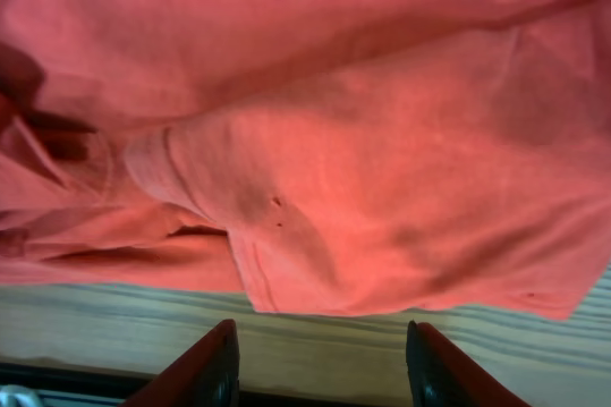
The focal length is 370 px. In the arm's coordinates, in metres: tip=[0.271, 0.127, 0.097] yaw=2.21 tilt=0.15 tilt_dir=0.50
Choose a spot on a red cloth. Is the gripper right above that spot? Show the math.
Red cloth: at (408, 142)
Going straight down, the gripper lands at: (336, 174)
Error right in the image: about 0.029 m
Error up in the image: about 0.020 m
Image right, in the arm's axes = (cos(yaw), sin(yaw)) = (cos(2.21), sin(2.21)) = (-0.597, 0.803)
Image up, in the arm's axes = (-sin(yaw), cos(yaw)) = (-0.803, -0.597)
Move = error right * image right + error up * image up = 0.029 * (-0.597, 0.803) + 0.020 * (-0.803, -0.597) = (-0.033, 0.011) m
New position = tip + move = (0.271, 0.127) + (-0.033, 0.011) = (0.238, 0.138) m
Length of the move = sqrt((-0.033)^2 + 0.011^2) = 0.035 m
Lined up (within 0.02 m)? 0.035 >= 0.02, so no
